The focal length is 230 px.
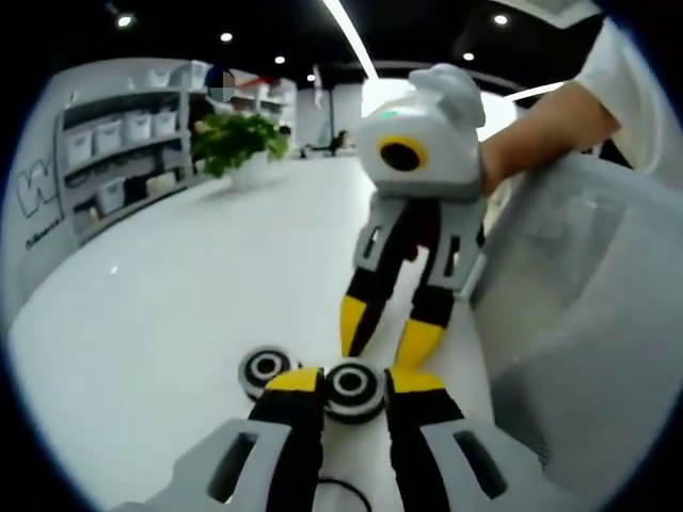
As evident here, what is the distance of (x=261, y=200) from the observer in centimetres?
56.9

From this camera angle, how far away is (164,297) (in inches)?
8.31

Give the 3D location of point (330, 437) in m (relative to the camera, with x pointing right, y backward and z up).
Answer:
(-0.011, -0.104, -0.104)

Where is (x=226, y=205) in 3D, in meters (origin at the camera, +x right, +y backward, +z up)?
(-0.338, -0.550, 0.156)

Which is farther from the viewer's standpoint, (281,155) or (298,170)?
(298,170)

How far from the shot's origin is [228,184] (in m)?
0.880

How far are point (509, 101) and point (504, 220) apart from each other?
585.6cm

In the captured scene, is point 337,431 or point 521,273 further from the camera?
point 521,273

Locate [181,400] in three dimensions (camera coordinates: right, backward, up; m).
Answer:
(-0.123, -0.109, -0.103)

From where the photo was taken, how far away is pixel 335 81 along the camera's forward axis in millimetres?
3950

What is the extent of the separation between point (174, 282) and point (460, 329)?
34.1 centimetres

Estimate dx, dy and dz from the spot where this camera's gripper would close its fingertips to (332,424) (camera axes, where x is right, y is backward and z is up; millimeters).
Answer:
(-14, 3, -41)

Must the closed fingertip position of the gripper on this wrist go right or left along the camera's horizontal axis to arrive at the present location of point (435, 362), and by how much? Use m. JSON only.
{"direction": "right", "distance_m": 0.062}

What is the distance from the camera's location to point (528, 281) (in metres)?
0.171

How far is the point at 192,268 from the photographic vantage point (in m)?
0.268

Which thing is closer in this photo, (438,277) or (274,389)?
(274,389)

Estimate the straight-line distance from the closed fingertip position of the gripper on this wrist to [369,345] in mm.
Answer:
56

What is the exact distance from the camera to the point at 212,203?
0.593 meters

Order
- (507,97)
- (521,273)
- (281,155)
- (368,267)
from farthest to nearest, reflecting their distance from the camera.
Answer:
1. (507,97)
2. (281,155)
3. (521,273)
4. (368,267)

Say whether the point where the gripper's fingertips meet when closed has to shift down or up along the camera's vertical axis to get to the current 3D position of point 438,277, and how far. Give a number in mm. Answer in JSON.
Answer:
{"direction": "up", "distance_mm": 49}

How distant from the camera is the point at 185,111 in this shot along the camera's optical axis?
1.399 meters

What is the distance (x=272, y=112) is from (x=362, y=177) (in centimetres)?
364.1

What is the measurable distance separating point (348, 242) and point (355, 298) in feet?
0.588

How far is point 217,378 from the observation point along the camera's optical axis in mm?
134

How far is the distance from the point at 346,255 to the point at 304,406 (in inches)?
9.24

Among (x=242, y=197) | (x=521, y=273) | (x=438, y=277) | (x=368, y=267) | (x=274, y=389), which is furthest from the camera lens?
(x=242, y=197)

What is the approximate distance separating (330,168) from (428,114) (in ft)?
3.569
